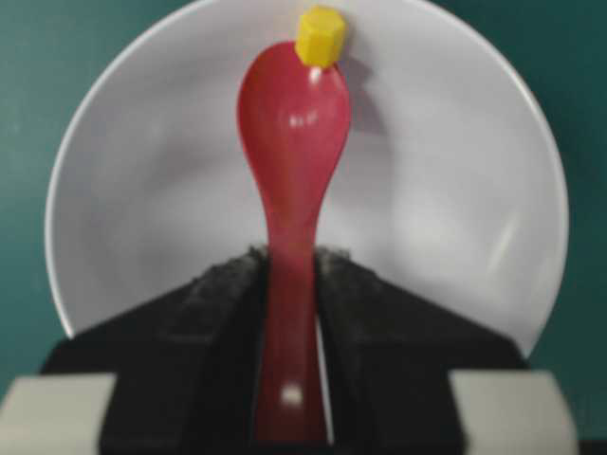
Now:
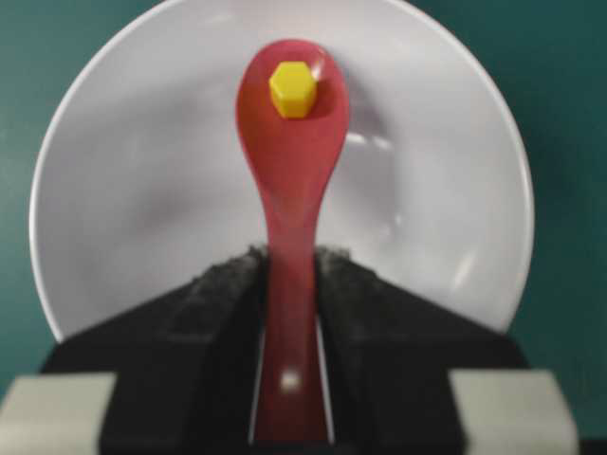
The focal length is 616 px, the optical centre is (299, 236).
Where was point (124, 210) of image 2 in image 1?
[130, 209]
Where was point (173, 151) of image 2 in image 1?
[180, 147]
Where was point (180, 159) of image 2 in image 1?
[187, 156]
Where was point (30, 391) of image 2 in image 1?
on the gripper
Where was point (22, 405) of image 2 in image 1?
on the gripper
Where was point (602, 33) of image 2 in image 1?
out of view
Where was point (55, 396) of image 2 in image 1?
on the gripper
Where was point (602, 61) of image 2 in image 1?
out of view
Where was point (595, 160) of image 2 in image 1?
out of view
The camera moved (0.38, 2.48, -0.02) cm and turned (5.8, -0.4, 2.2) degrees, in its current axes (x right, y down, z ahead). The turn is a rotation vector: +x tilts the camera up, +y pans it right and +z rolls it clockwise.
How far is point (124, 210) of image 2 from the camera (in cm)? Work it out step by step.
Match in image 1: (130, 209)
Lens distortion: small
Without the rotation = (130, 209) rotated by (-5.8, 0.4, -2.2) degrees = (135, 278)
Disparity in y = 278 - 210 = 68 px
Pixels from centre = 278 - 236 = 42 px
Depth = (focal length * move down - pixels from centre * move ahead) / disparity = (616 * 2.48 - 42 * (-0.02)) / 68 = (1527.68 - (-0.84)) / 68 = 1528.52 / 68 = 22.5 cm
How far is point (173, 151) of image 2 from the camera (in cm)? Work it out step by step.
Match in image 1: (180, 147)
Lens distortion: small
Without the rotation = (180, 147) rotated by (-5.8, 0.4, -2.2) degrees = (183, 215)
Disparity in y = 215 - 151 = 64 px
Pixels from centre = 215 - 236 = -21 px
Depth = (focal length * move down - pixels from centre * move ahead) / disparity = (616 * 2.48 - (-21) * (-0.02)) / 64 = (1527.68 - 0.42) / 64 = 1527.26 / 64 = 23.9 cm
